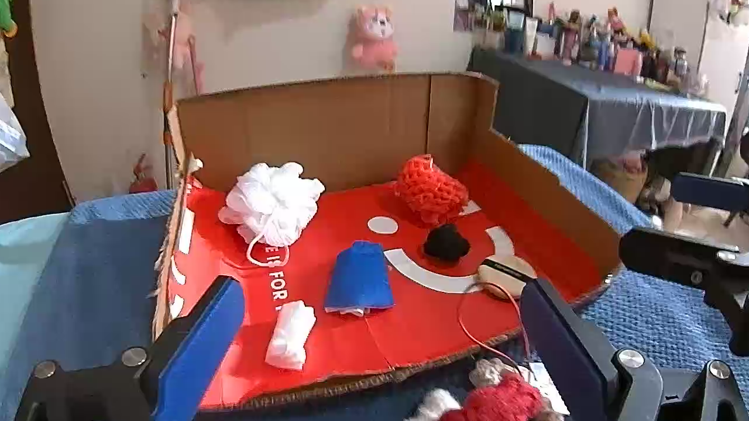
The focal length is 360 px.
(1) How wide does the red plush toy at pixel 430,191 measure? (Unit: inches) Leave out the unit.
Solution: 2.1
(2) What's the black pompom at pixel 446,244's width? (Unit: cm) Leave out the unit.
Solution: 3.4
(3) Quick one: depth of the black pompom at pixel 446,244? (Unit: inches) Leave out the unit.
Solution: 12.6
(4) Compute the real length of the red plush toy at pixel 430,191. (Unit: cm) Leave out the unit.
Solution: 7.8
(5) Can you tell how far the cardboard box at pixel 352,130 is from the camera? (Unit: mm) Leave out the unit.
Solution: 400
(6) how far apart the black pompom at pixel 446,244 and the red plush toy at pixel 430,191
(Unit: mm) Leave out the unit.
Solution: 68
